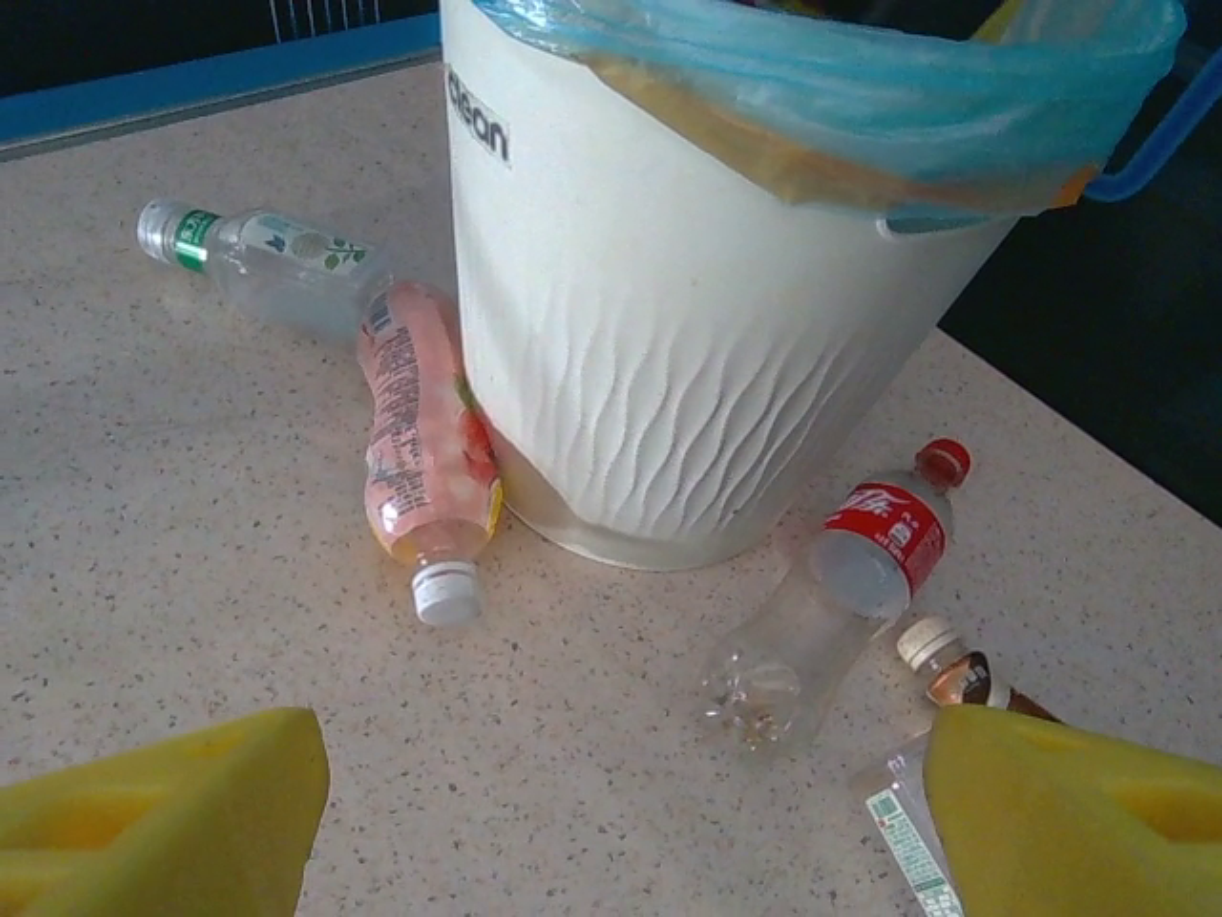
<question>gripper aperture needed for the pink bottle at (434, 482)? (in millimetres)</question>
<answer>Probably around 62 mm.</answer>
<question>Camera-to-brown bottle at (961, 677) range? (in millimetres)</question>
<answer>Around 383 mm.</answer>
